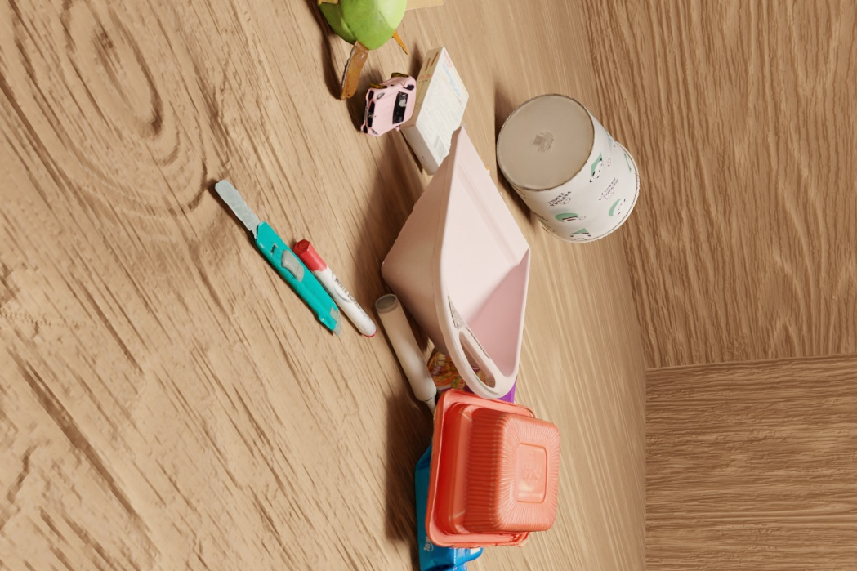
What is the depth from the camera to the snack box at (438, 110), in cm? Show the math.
Opposite edges: (442, 46), (429, 175)
Physical size across the line of sight ≈ 16.8 cm
Size in pixels = √((442 - 429)² + (175 - 46)²) = 130 px
Focal length ≈ 750 px
Distance from the camera = focal length × physical size / size in pixels = 750 × 16.8 / 130 = 96.9 cm
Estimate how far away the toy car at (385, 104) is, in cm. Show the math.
Opposite edges: (393, 73), (393, 129)
Physical size across the line of sight ≈ 6.2 cm
Size in pixels = 129 - 73 = 56 px
Distance from the camera = focal length × physical size / size in pixels = 750 × 6.2 / 56 = 83.0 cm
